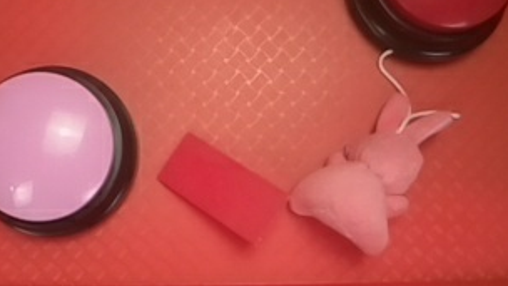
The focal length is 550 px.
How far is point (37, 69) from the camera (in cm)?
26.3
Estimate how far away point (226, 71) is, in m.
0.29
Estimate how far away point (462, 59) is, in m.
0.29
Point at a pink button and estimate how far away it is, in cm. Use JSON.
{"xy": [40, 129], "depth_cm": 25.3}
